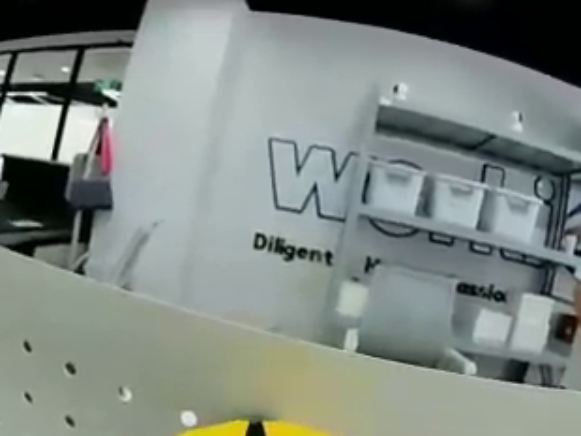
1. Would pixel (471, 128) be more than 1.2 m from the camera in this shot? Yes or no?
Yes.
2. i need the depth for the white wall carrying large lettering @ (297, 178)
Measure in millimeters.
2559 mm.
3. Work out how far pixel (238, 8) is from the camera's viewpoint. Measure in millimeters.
2491 mm.
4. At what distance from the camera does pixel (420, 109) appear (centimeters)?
190.3 cm.
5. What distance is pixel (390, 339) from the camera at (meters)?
1.814 m.
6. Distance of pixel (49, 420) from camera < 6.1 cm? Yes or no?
No.
